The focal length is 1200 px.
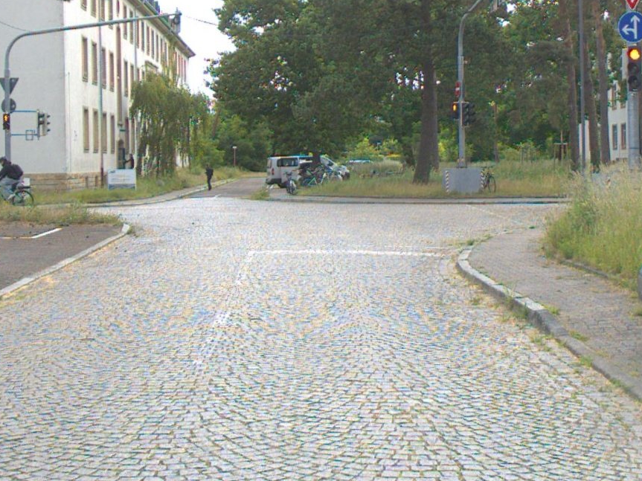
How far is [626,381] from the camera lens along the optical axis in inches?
335

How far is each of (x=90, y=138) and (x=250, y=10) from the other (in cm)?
1078

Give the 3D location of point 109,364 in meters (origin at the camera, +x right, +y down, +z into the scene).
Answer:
(-1.63, 0.91, 9.39)

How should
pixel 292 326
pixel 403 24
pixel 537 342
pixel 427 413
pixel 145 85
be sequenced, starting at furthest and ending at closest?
pixel 145 85, pixel 403 24, pixel 292 326, pixel 537 342, pixel 427 413

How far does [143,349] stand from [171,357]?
56 centimetres

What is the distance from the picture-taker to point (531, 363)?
940cm

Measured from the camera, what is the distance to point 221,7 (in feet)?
214

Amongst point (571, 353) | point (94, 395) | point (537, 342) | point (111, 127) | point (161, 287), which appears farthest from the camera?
point (111, 127)

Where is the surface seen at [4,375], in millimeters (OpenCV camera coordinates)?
(-2341, 950, 9026)

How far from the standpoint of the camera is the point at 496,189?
149 ft

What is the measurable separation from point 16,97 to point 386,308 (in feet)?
153

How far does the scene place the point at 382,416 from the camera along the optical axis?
24.1ft

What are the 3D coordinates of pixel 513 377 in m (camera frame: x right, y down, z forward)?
(1.38, 0.93, 8.66)

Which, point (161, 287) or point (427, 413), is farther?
point (161, 287)

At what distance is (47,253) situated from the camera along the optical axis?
21.5 m

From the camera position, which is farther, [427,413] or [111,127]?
[111,127]

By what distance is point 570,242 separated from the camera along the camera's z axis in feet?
54.5

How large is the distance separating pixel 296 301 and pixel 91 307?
7.34 feet

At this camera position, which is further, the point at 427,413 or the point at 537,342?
the point at 537,342

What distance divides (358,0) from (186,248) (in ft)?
96.8

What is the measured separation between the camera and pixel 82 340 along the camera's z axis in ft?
35.2

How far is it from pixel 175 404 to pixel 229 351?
217 centimetres

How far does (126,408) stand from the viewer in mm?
7625
